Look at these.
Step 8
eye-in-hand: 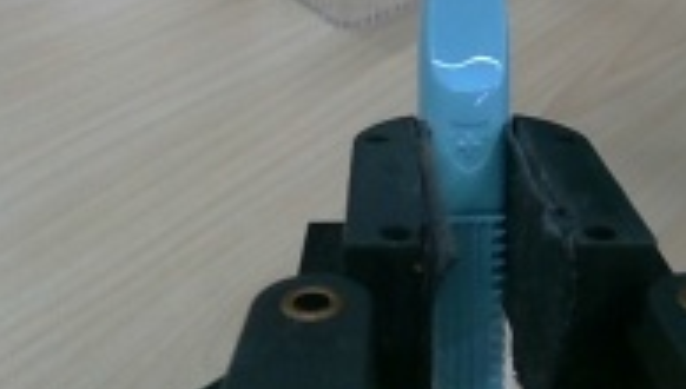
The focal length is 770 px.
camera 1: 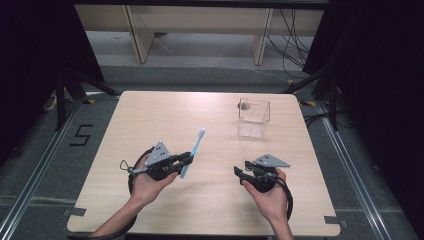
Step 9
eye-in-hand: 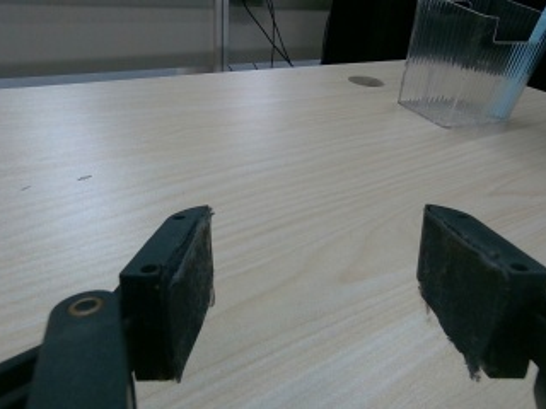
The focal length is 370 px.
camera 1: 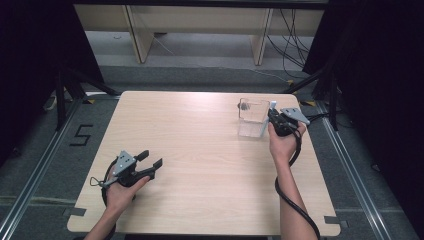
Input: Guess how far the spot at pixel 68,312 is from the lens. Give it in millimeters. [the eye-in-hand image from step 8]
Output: 238 millimeters from the camera.
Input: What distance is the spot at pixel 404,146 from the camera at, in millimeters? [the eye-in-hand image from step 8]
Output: The camera is 89 millimeters from the spot at pixel 404,146.
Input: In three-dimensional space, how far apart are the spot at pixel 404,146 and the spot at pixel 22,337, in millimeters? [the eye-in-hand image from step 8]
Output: Straight line: 179 millimeters.
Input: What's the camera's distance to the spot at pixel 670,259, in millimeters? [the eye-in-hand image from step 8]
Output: Estimated at 258 millimeters.
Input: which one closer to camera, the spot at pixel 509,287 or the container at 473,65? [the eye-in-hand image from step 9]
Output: The nearer one is the spot at pixel 509,287.
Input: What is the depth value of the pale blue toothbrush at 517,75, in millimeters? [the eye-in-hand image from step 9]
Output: About 356 millimeters from the camera.
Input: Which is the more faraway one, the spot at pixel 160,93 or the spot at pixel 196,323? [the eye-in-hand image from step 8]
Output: The farther one is the spot at pixel 160,93.
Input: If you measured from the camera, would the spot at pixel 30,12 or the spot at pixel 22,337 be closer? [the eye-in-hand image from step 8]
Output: It looks like the spot at pixel 22,337 is nearer.
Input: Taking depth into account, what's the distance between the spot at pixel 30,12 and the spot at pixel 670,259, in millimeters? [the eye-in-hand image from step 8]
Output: approx 299 millimeters
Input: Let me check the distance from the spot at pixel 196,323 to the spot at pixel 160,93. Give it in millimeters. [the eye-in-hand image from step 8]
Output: Looks like 119 millimeters.
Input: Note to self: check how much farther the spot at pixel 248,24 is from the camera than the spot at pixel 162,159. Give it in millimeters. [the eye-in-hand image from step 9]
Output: Around 1313 millimeters deeper.
